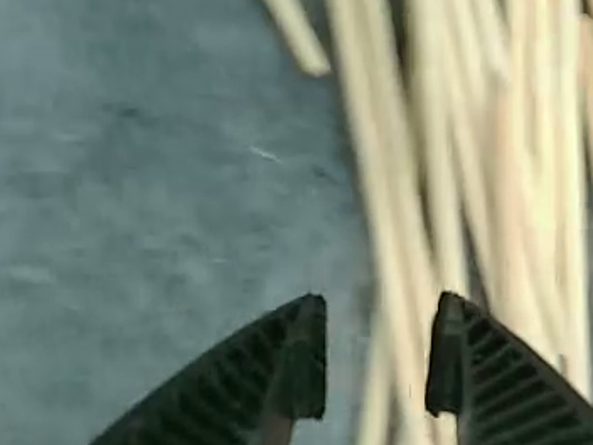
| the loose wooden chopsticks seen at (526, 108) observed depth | 17 centimetres. |
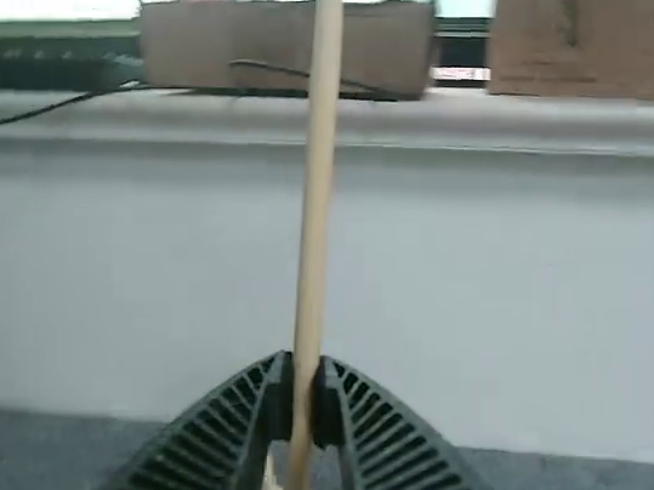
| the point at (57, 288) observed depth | 42 centimetres. |
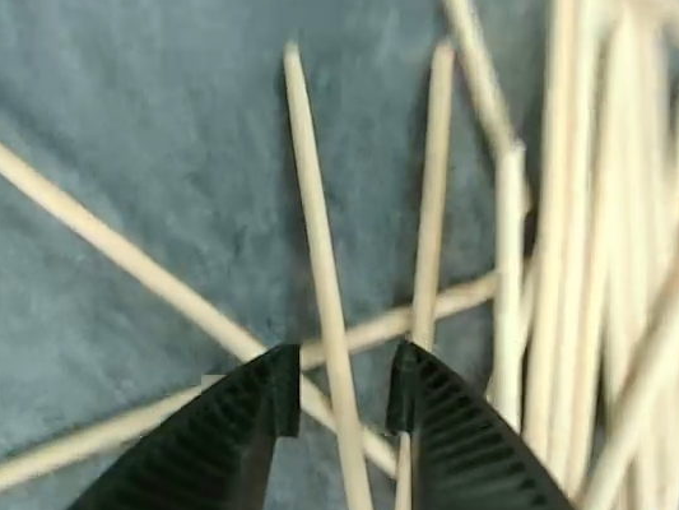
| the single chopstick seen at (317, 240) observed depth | 14 centimetres. |
